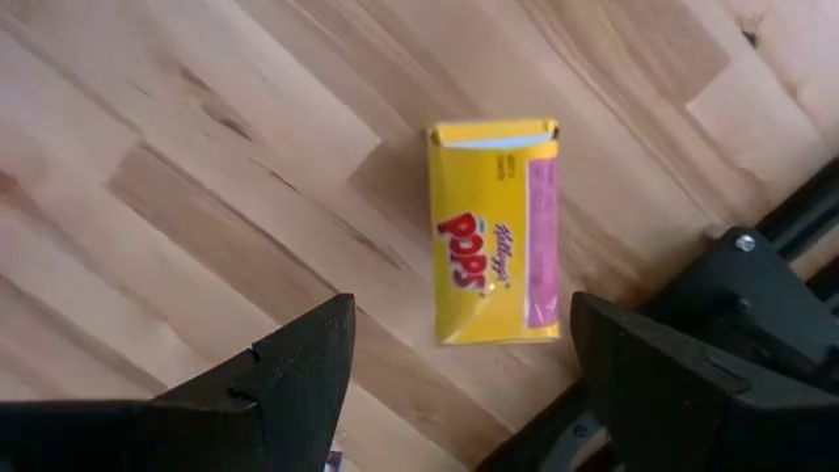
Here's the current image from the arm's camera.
[request] Estimate the yellow cereal box's real width, not how big it looks in the image. Use centimetres.
[reply] 3.8 cm
[request] How far does the yellow cereal box extend at its longest (centimetres)?
[reply] 7.0 cm
[request] What is the distance between the camera and the yellow cereal box (centimetres)?
[reply] 12.3 cm
